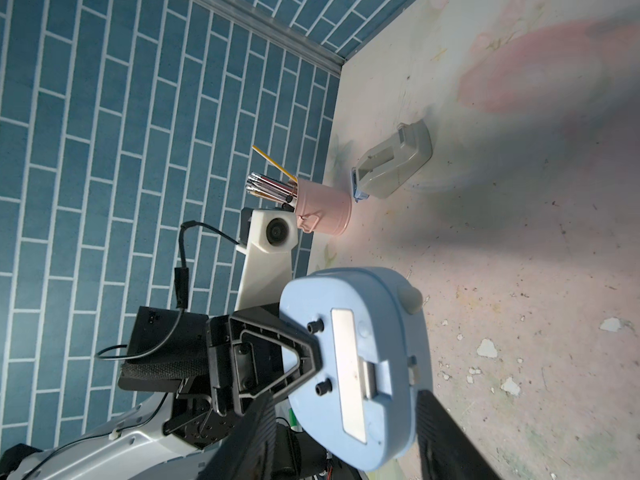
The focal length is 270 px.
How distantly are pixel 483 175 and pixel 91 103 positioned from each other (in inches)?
26.14

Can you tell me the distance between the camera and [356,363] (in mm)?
118

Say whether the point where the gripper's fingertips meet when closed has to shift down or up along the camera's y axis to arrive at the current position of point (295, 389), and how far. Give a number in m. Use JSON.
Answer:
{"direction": "down", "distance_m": 0.026}

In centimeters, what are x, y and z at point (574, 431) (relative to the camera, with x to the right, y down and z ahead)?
(19.9, 14.0, 19.3)

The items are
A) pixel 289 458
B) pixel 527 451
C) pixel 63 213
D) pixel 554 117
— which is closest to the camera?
pixel 527 451

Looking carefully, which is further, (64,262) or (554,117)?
(64,262)

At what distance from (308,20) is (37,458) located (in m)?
0.767

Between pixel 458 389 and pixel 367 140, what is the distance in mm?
409

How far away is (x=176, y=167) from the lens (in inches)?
23.37

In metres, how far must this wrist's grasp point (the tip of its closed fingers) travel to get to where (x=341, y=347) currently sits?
0.034

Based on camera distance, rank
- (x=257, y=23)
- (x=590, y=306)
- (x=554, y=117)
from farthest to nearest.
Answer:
(x=257, y=23), (x=554, y=117), (x=590, y=306)

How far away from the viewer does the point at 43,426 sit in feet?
1.793

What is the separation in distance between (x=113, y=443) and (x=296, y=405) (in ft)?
0.937

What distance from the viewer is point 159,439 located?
11.98 inches

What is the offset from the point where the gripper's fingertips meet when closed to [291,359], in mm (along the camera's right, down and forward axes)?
(-23, 11, 63)

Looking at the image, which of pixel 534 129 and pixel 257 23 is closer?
pixel 534 129

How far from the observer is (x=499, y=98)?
11.48 inches

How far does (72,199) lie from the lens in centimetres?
53.2

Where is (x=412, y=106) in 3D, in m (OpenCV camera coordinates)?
(0.145, -0.193, 0.418)

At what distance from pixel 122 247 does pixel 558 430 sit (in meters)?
0.707

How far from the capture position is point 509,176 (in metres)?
0.268

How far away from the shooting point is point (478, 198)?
295 mm

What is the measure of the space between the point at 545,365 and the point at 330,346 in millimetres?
212

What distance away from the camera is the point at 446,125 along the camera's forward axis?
352mm

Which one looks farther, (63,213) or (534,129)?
(63,213)

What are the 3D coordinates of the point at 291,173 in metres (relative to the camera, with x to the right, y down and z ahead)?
(-0.071, -0.158, 0.702)

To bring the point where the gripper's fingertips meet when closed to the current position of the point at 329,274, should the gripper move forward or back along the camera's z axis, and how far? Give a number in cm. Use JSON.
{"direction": "forward", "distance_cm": 4.4}
